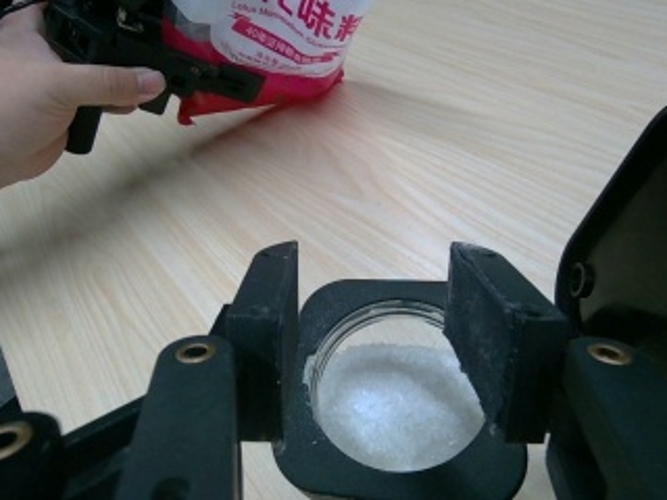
(1) Between the surface at (219, 380) and the surface at (234, 253), which is at greater depth?
Solution: the surface at (234, 253)
(2) How far do you reckon the surface at (188, 86) is from the surface at (524, 130) in cm? Roughly is fine.
Solution: The distance is about 24 cm.
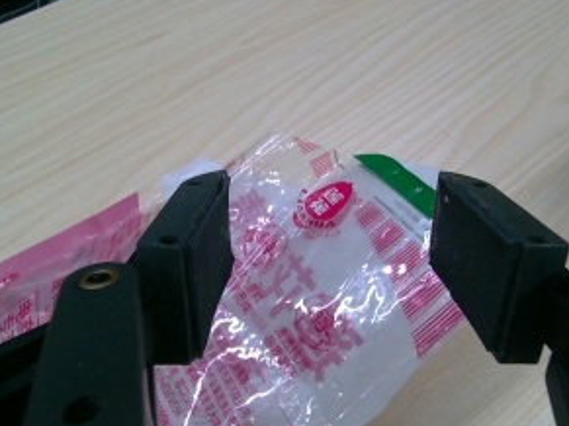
(3) Between the surface at (499, 278) and the surface at (481, 174), which is at greater depth?
Solution: the surface at (481, 174)
(4) How far do you reckon the surface at (499, 278) is from the surface at (137, 284) in cm? Roughly is fine.
Solution: The distance is about 6 cm.
